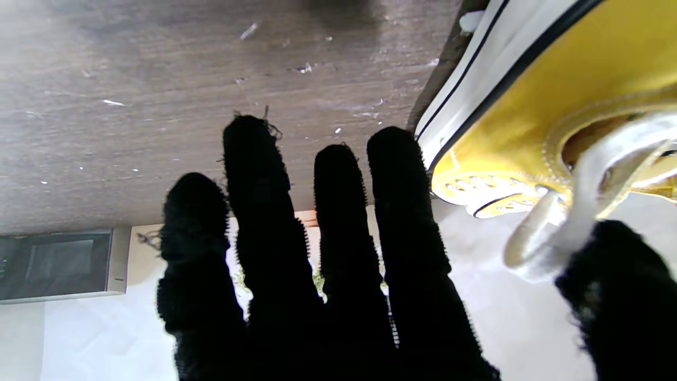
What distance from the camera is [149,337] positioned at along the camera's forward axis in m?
0.469

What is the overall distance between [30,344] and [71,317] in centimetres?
6.9

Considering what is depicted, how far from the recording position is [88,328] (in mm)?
467

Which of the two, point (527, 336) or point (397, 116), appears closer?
point (397, 116)

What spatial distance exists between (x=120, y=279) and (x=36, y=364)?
0.175 meters

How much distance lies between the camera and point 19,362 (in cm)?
44.6

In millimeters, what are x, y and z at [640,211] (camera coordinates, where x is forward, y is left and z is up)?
(544, -584, -30)

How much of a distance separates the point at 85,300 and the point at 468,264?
25.99 inches

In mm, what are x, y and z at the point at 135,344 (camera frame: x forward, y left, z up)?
(465, 326, -243)

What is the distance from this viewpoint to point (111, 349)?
46.0 centimetres

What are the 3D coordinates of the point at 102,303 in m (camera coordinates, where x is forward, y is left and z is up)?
(0.479, 0.392, -0.181)

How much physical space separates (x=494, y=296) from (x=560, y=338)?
4.56 inches

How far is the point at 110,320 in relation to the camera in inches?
18.63

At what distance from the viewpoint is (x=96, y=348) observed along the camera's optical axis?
0.459 m

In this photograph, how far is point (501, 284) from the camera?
0.503 m

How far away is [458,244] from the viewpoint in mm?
519

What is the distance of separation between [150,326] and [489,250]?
0.598m

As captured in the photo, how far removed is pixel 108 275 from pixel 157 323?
4.49 inches

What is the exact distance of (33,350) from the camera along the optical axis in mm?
452

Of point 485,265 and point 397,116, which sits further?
point 485,265
